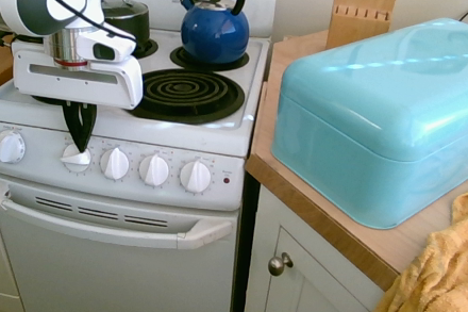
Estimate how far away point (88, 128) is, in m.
0.667
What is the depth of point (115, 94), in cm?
61.8
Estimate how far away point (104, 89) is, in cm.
61.8
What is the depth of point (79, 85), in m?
0.624
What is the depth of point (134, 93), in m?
0.608
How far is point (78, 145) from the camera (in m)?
0.684
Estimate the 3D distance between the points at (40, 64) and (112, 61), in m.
0.123
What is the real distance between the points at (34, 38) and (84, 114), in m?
0.134
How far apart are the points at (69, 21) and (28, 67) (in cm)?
16.4
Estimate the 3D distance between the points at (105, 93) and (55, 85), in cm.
8.0
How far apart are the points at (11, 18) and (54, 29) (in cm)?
4.9
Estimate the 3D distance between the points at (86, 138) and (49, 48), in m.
0.164
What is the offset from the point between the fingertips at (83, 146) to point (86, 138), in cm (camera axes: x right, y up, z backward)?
1.1, 1.4, 2.2
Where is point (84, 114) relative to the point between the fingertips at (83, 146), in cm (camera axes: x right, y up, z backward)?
1.3, 5.4, 4.3
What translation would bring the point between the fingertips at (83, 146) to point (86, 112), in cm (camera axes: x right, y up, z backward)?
1.6, 5.7, 4.5
